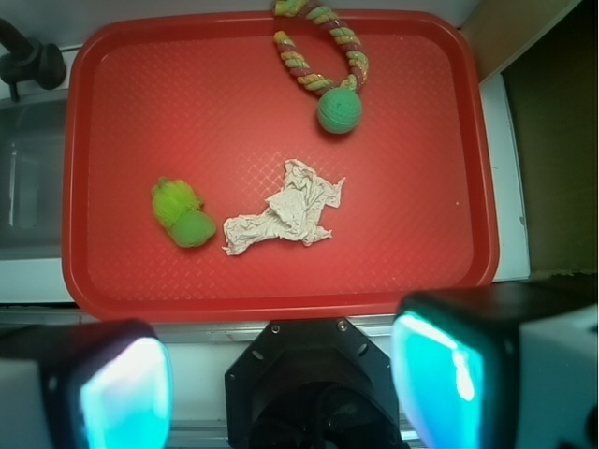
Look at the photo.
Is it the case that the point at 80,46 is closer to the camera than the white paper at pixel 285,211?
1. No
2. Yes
1. No
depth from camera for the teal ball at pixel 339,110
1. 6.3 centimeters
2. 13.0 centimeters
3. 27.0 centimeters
3. 27.0 centimeters
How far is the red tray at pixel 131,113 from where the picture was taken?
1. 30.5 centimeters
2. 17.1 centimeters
1. 30.5 centimeters
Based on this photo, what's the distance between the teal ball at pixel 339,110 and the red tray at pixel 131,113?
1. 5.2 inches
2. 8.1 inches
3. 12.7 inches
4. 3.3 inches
2. 8.1 inches
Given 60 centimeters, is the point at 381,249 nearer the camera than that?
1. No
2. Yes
2. Yes
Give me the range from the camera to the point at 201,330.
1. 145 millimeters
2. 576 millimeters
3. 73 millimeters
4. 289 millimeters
4. 289 millimeters
